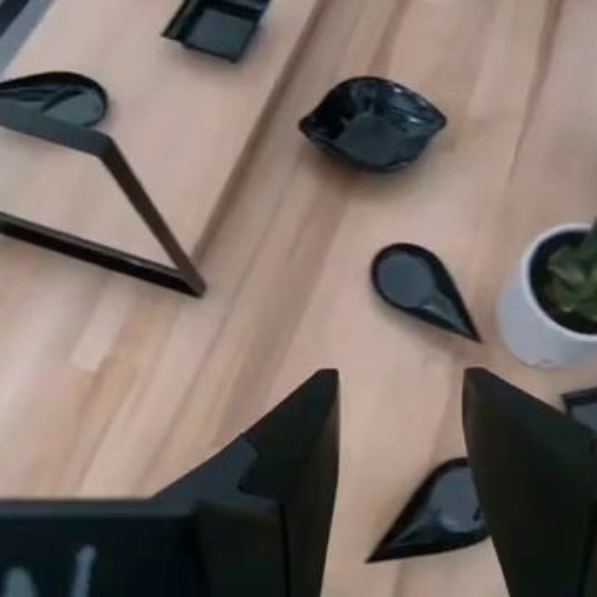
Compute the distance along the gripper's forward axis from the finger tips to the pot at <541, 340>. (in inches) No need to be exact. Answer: Approx. 8 inches.
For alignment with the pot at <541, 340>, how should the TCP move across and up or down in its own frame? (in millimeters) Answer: Move the gripper 103 millimeters right and 78 millimeters down.
